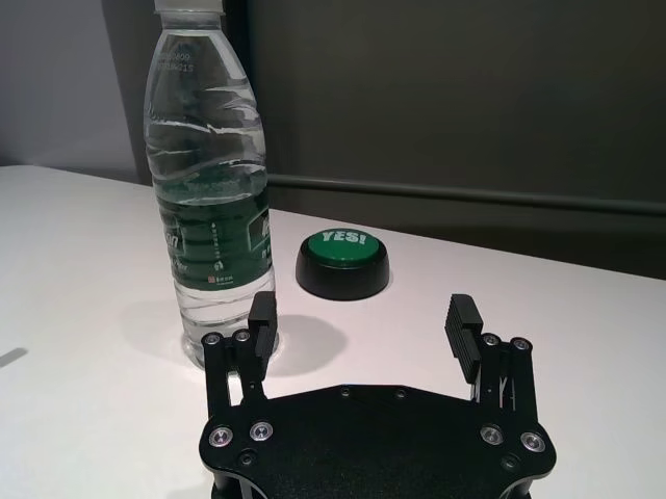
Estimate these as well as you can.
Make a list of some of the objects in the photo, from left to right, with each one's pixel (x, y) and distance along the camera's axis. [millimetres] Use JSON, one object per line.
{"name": "clear plastic water bottle", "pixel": [204, 132], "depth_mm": 199}
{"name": "green push button", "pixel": [339, 246], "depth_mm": 360}

